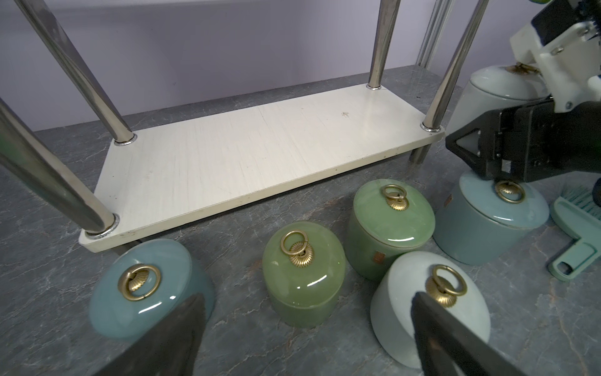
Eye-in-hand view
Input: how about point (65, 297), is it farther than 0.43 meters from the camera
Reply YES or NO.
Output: NO
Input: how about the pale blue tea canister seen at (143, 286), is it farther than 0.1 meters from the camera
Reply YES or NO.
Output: YES
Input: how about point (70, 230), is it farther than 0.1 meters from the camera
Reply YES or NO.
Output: YES
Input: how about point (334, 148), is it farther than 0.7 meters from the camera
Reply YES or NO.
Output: NO
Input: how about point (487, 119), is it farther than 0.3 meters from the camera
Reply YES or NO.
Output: NO
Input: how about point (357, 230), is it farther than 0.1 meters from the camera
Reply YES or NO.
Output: YES
